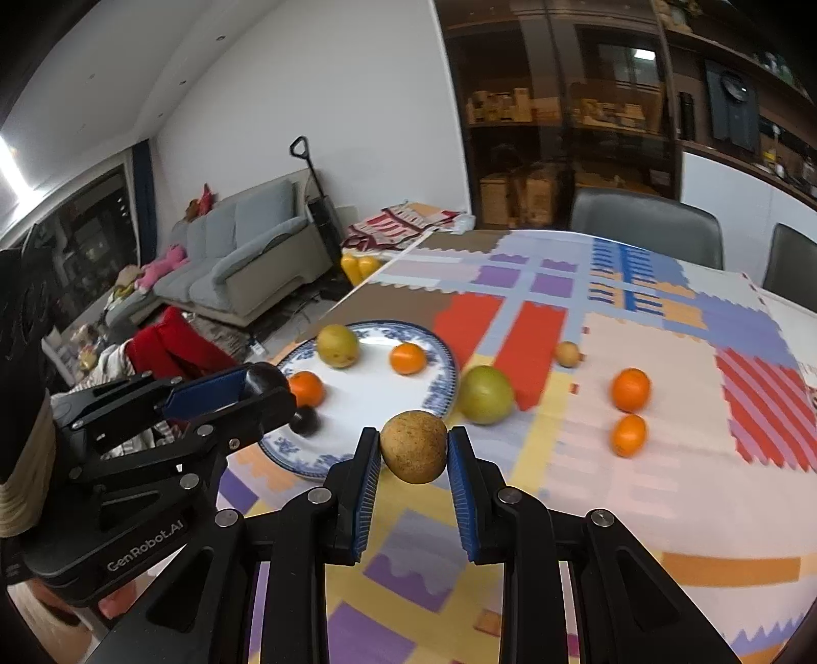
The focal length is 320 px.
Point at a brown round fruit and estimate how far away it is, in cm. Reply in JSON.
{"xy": [415, 452], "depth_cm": 11.0}
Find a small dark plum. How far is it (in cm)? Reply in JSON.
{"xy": [305, 420], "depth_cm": 26.9}
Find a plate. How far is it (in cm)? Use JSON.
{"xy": [439, 394], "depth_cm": 28.0}
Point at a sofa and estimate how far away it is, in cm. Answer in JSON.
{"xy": [245, 256], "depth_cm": 152.7}
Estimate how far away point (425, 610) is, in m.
0.151
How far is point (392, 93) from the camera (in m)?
1.234
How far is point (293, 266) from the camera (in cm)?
189.2
